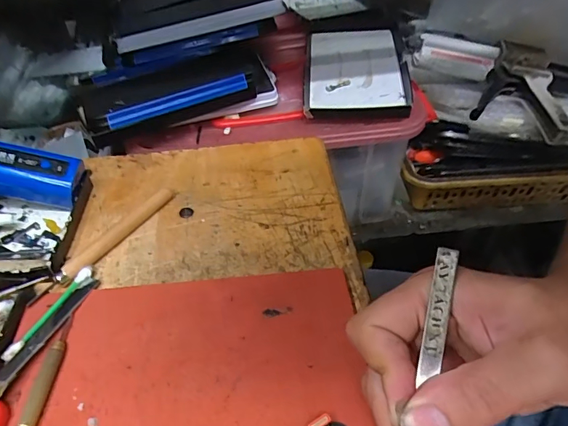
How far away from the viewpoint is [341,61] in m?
0.506

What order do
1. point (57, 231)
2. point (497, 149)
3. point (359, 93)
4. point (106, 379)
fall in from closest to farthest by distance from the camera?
point (106, 379) < point (57, 231) < point (359, 93) < point (497, 149)

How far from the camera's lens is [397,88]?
0.473m

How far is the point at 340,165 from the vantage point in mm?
487

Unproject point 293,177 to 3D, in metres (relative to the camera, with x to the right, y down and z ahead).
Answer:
(0.006, -0.028, 0.346)

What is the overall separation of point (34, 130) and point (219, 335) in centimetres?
47.7

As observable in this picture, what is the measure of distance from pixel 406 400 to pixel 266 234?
15.5 centimetres

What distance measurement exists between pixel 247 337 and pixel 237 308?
20 millimetres

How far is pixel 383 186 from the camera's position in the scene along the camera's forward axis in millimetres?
512

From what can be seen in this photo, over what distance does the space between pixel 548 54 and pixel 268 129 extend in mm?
358

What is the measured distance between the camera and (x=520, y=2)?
1.684 ft

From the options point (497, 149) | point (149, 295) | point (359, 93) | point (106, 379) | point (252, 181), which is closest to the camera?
point (106, 379)

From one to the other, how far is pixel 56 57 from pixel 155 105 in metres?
0.377

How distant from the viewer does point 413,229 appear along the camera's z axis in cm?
54.5

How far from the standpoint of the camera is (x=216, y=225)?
310mm

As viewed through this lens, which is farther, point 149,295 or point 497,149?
point 497,149

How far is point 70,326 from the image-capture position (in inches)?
9.51

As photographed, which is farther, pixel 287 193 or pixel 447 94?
pixel 447 94

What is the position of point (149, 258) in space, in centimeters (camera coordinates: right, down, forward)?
(-9.3, 3.1, 28.7)

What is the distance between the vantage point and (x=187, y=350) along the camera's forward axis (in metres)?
0.232

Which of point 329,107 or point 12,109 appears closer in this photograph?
point 329,107

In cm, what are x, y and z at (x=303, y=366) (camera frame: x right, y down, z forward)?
(1.0, 8.2, 22.6)

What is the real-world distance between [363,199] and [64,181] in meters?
0.331
